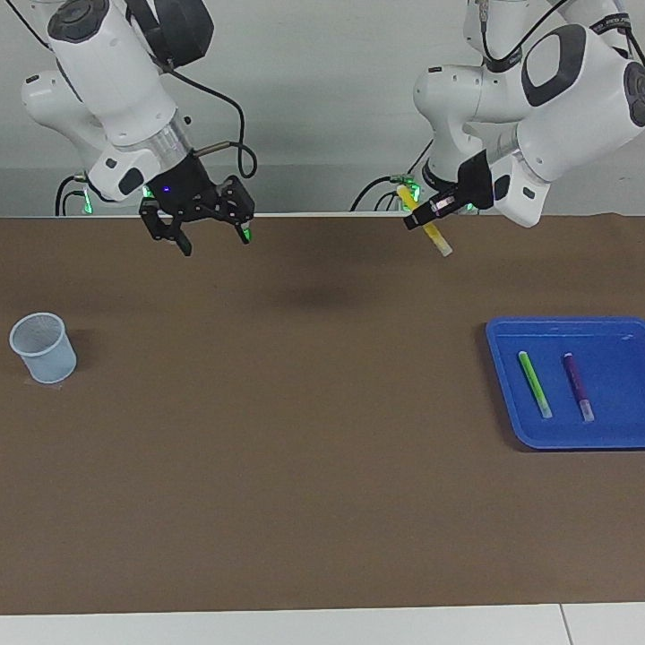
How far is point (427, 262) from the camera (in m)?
1.174
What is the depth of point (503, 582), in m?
0.807
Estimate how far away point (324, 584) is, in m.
0.805
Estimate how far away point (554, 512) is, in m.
0.868
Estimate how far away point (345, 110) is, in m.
1.745
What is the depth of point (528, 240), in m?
1.207
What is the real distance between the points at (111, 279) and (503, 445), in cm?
81.2
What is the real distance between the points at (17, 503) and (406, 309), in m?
0.771
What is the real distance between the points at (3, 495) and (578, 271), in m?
1.176
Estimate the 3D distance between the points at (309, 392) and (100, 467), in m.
0.374
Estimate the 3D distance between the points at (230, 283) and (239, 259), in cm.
6.8
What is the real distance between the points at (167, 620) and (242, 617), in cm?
10.6
